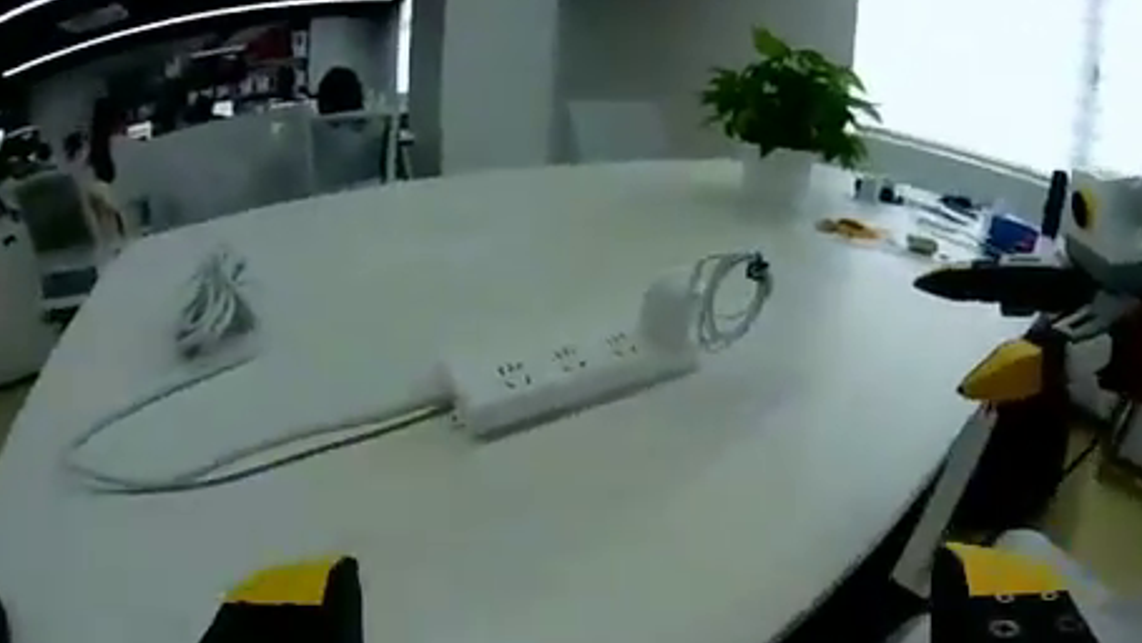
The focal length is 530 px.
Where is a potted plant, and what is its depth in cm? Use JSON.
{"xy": [796, 106], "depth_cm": 95.1}
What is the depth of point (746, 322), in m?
0.432
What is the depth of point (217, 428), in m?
0.301
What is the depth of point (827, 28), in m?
2.239
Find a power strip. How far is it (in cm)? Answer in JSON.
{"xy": [513, 390], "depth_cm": 35.4}
